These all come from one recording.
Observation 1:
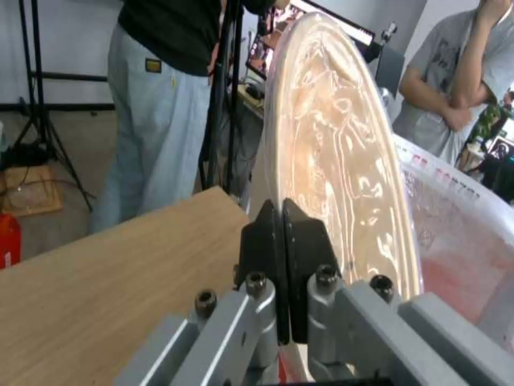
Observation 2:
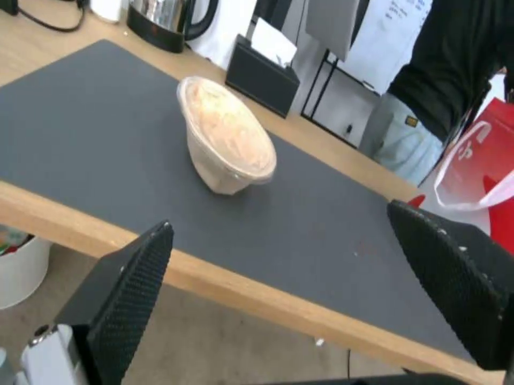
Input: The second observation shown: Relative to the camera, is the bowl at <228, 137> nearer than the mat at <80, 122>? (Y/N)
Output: N
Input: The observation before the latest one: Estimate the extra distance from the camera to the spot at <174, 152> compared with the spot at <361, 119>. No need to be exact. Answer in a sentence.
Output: The spot at <174, 152> is farther from the camera than the spot at <361, 119> by 65 centimetres.
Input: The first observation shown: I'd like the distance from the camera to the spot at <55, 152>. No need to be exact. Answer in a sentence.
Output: The estimated depth of the spot at <55, 152> from the camera is 165 centimetres.
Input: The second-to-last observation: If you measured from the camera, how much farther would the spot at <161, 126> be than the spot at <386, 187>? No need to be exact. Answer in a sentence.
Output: Subtracting the depth of the spot at <386, 187> from that of the spot at <161, 126> gives 60 centimetres.
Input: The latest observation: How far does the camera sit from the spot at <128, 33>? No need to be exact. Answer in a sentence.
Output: The z-distance from the camera to the spot at <128, 33> is 64 centimetres.
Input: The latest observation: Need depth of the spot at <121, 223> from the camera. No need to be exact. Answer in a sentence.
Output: Seen from the camera, the spot at <121, 223> lies at a depth of 27 centimetres.
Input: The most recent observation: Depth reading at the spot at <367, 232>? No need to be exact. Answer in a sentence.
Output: The picture puts the spot at <367, 232> at a depth of 53 centimetres.
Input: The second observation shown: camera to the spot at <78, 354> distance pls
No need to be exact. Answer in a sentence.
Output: The spot at <78, 354> sits 6 centimetres from the camera.
